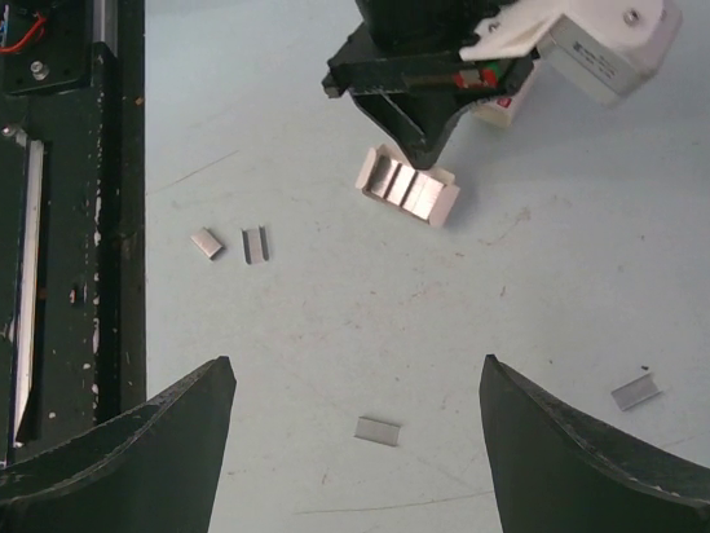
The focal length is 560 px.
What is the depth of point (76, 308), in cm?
39.2
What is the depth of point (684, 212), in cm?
36.4
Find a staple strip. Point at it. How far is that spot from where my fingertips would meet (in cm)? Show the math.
Where the fingertips would meet: at (354, 374), depth ≈ 14.9 cm
Staple strip: at (378, 431), depth ≈ 34.8 cm
Ahead = object depth − fingertip depth = 34.8 − 14.9 = 19.9 cm
Right of the fingertips ≈ 1.3 cm
Down from the fingertips ≈ 5.8 cm
Total distance = √(ahead² + right² + down²) = √(19.9² + 1.3² + 5.8²) = 20.8 cm
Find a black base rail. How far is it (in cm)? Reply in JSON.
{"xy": [42, 233], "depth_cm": 41.4}
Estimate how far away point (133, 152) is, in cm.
43.5
